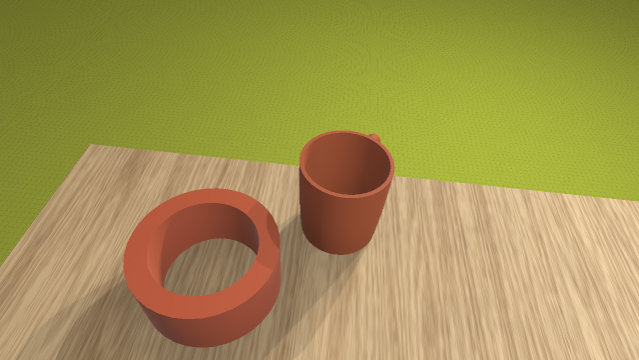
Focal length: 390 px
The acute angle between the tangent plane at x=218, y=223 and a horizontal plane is 90 degrees.
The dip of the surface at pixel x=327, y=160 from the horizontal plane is 89 degrees.
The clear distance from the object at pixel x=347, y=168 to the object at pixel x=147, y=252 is 27 mm.
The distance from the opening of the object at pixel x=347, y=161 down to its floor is 70 mm.
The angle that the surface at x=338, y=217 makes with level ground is 89 degrees.
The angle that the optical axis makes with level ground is 47 degrees.
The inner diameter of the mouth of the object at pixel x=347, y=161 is 66 mm.
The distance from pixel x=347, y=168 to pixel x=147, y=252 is 173 mm.
